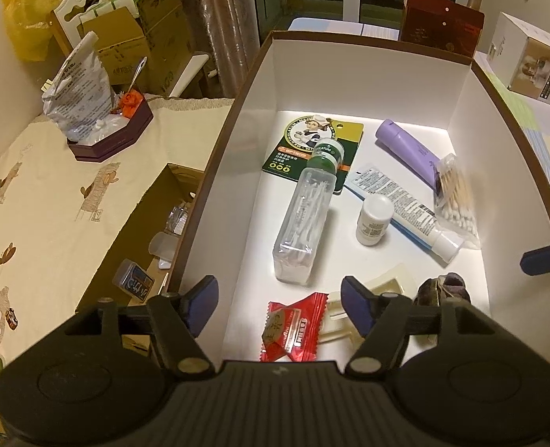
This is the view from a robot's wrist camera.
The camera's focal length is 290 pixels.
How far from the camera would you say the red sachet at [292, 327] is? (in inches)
It's roughly 7.3 in from the lens.
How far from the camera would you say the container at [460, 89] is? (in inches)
It's roughly 10.7 in from the lens.
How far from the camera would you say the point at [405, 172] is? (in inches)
It's roughly 11.8 in from the lens.
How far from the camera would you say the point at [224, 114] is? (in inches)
It's roughly 30.8 in from the lens.
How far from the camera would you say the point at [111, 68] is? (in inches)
It's roughly 31.4 in from the lens.
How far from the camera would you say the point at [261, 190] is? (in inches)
It's roughly 11.8 in from the lens.
